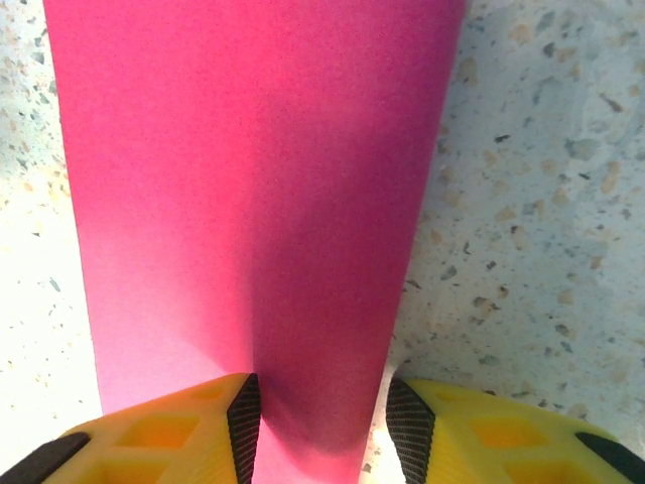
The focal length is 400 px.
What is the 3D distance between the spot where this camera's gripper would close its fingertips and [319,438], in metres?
0.014

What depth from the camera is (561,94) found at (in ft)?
0.199

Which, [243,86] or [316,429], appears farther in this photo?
[316,429]

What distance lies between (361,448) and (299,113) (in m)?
0.081

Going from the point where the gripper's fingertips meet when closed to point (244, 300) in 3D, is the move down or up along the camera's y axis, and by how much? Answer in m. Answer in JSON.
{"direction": "up", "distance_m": 0.022}

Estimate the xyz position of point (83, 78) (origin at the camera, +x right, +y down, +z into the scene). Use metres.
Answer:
(-0.054, -0.038, 0.088)

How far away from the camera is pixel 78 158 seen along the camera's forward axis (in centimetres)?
9.7

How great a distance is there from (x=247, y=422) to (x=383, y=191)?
0.057 metres

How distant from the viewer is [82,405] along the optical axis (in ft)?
0.450

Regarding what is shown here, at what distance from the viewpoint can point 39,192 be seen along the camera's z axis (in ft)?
0.351

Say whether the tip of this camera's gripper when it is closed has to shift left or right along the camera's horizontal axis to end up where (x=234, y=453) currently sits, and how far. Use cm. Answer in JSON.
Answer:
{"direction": "left", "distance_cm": 1.8}

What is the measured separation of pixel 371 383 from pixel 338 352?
1.1 centimetres

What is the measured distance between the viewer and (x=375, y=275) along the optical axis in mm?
78

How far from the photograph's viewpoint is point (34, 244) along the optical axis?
4.55 inches

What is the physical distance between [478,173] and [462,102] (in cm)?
1.2

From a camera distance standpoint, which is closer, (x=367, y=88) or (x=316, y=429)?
(x=367, y=88)

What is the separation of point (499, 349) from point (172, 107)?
0.083 m

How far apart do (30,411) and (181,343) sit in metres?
0.095

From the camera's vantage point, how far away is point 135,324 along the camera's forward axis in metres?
0.110

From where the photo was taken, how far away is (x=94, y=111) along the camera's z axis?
90 mm

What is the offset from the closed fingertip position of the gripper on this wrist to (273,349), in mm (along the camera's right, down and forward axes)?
(-13, -10, 0)

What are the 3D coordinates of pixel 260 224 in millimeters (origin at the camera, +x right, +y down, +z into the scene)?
(-13, -5, 83)

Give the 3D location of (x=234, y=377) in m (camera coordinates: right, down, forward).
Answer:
(-0.019, 0.029, 0.086)

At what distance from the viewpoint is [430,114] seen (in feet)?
0.216

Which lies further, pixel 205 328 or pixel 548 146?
pixel 205 328
